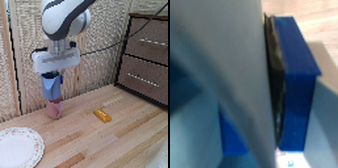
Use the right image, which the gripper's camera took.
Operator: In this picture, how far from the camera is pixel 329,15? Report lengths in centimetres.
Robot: I'd estimate 32.6 centimetres.
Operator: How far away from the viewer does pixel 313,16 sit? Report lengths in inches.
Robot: Looks like 12.8 inches.
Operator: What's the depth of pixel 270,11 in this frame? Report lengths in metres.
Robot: That's 0.316 metres.
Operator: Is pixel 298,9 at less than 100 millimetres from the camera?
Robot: no
